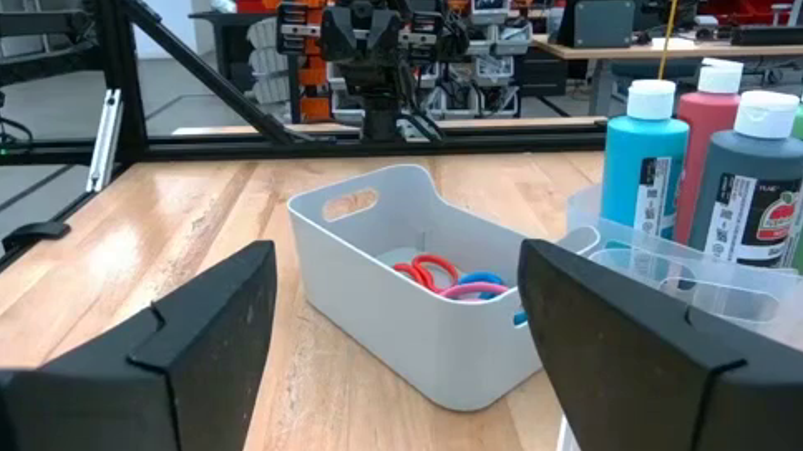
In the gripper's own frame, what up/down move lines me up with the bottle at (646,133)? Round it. Move the gripper 4 cm down.
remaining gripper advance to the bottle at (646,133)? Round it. Close to 24 cm.
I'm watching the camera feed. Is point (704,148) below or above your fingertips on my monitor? Point (704,148) appears above the fingertips in the 2D image.
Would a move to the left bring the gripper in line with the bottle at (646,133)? no
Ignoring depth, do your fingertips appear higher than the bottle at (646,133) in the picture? No.
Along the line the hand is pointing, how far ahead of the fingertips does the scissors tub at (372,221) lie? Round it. Roughly 33 cm.
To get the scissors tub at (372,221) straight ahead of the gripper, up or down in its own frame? Move down.
